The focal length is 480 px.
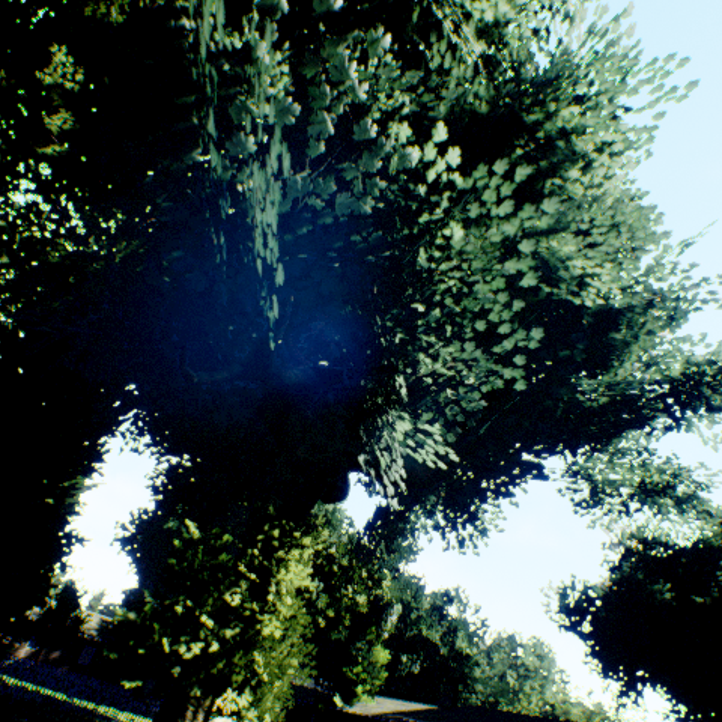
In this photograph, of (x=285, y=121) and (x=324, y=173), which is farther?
(x=324, y=173)

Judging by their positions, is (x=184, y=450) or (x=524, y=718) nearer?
(x=184, y=450)

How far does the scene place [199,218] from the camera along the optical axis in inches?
454

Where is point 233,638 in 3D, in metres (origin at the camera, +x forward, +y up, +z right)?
(12.69, -7.68, -3.51)

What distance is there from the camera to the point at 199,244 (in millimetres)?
13884

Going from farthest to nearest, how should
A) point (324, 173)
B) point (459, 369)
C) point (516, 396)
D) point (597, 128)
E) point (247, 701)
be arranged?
point (516, 396) > point (597, 128) > point (459, 369) > point (324, 173) > point (247, 701)

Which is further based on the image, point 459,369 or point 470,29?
point 470,29

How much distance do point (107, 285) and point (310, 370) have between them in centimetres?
747

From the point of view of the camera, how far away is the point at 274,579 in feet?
42.8

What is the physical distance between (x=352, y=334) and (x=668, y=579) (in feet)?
111

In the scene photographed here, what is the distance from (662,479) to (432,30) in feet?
79.1

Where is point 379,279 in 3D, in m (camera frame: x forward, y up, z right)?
(15.96, 2.59, 0.62)

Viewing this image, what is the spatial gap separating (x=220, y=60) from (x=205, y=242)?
16.6 ft

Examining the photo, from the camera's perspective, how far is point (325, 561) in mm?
48623

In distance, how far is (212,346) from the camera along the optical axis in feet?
45.9

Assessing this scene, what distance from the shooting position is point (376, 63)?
542 inches

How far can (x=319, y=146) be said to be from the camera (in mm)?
11555

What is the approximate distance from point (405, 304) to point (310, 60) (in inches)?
256

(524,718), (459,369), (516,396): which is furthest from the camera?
(524,718)

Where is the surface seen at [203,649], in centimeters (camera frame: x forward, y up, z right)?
(1284, -807, -439)

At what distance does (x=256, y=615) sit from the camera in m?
12.3

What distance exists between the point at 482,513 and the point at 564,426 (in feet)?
27.4

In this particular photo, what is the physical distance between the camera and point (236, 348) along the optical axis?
15519 millimetres
